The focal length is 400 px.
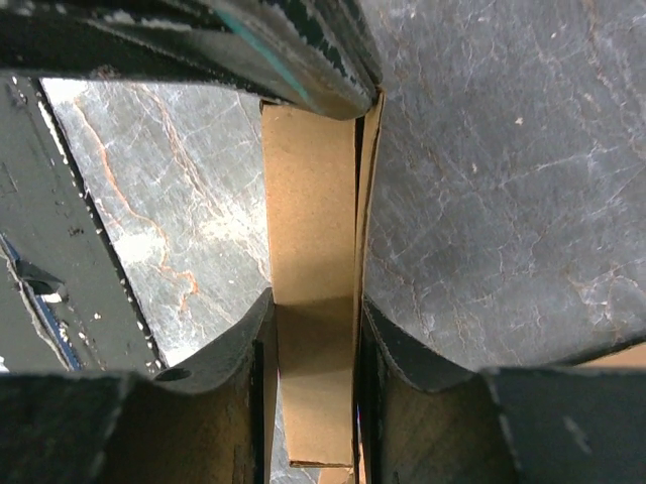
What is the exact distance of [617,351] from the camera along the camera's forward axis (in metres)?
0.197

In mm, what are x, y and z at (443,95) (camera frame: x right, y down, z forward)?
(53, -64, 170)

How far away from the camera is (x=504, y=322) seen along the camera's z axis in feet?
0.668

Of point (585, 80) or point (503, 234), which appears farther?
point (503, 234)

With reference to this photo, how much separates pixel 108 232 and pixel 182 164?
0.208 feet

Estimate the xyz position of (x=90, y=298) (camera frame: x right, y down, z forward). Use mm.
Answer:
(-140, 34, 238)

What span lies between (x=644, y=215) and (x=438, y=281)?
9.5 cm

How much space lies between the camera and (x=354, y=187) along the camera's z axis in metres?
0.104

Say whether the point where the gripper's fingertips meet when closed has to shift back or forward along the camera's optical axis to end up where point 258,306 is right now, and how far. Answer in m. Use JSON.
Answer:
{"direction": "back", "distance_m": 0.031}

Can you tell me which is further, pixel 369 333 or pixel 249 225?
pixel 249 225

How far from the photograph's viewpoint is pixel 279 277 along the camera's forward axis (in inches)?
4.70

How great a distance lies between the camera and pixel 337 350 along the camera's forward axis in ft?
0.417

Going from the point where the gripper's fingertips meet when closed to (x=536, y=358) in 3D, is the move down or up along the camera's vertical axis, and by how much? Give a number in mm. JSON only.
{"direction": "down", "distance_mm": 43}

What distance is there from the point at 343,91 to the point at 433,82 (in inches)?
4.65

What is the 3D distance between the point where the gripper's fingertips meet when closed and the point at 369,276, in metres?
0.063

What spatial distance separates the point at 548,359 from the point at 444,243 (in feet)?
0.286

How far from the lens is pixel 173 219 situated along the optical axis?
21.2cm

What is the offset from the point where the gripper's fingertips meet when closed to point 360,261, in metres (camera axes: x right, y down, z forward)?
(0.014, -0.013, -0.034)

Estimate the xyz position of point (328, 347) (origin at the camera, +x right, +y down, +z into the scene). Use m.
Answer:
(0.002, 0.034, 0.127)

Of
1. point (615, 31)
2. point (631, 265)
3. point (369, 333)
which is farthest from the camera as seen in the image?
point (631, 265)

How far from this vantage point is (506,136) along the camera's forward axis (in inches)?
6.77

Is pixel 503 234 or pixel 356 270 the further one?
pixel 503 234

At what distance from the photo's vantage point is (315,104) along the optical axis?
0.246 feet

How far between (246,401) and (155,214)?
17.0 centimetres

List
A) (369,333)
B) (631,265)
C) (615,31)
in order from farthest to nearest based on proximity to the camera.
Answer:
1. (631,265)
2. (615,31)
3. (369,333)

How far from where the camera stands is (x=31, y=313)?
24.3 centimetres

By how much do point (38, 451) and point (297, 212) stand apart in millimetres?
85
